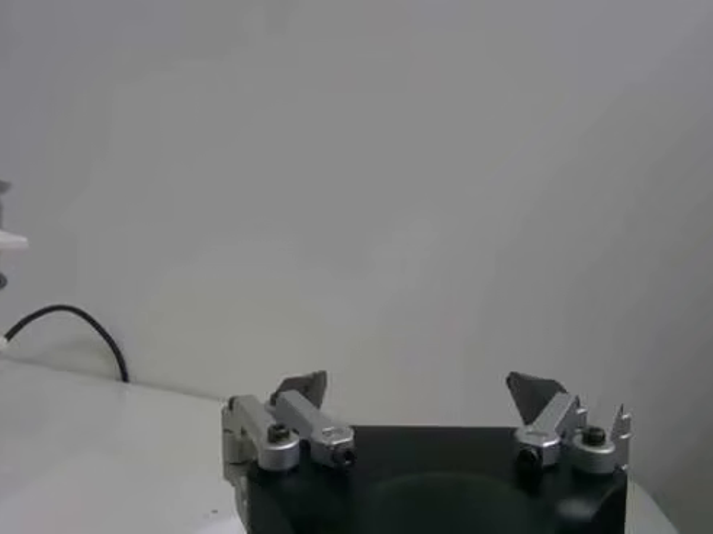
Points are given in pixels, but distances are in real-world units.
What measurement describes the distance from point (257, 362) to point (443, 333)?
0.702 feet

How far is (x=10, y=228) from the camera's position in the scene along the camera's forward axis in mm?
623

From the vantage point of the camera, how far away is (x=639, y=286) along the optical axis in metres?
0.448

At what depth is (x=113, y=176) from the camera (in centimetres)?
58.9

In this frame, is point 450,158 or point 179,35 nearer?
point 450,158

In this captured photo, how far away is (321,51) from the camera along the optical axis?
52.0 centimetres

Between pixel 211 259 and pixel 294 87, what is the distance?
214 mm

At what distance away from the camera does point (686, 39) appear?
0.417 metres

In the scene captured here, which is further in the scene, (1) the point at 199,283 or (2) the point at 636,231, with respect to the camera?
(1) the point at 199,283

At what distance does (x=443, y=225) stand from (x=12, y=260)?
532 mm

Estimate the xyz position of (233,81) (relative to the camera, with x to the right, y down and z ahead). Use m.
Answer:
(-0.137, -0.208, 0.547)

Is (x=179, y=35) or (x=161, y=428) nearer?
(x=161, y=428)

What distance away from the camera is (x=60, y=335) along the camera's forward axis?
0.611m

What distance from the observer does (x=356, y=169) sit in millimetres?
516

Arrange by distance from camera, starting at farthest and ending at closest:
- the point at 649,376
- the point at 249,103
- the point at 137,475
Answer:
1. the point at 249,103
2. the point at 649,376
3. the point at 137,475

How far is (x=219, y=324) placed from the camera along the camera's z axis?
55.9 cm

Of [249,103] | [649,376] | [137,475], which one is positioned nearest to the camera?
[137,475]

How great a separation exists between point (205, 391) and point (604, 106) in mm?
528

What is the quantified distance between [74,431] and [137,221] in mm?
240

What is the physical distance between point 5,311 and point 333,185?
45.1cm

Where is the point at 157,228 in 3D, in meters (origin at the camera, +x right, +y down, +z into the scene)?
(-0.231, -0.045, 0.577)

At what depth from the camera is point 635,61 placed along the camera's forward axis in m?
0.429

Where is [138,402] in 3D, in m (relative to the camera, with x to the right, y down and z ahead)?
(-0.238, 0.149, 0.541)
